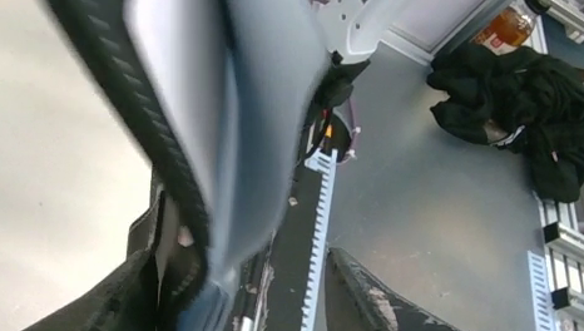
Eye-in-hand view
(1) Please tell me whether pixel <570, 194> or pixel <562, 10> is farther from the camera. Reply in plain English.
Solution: Ranking pixel <570, 194> and pixel <562, 10> by depth, the farther comes out as pixel <562, 10>.
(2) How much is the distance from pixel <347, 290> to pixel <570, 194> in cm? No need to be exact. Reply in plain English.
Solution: The straight-line distance between pixel <347, 290> and pixel <570, 194> is 92 cm.
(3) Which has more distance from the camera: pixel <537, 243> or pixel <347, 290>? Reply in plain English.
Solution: From the camera's viewpoint, the farther of pixel <347, 290> and pixel <537, 243> is pixel <537, 243>.
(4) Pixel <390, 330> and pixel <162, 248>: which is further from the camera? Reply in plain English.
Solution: In terms of distance to the camera, between pixel <390, 330> and pixel <162, 248> the larger belongs to pixel <162, 248>.
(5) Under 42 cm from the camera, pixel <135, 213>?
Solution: no
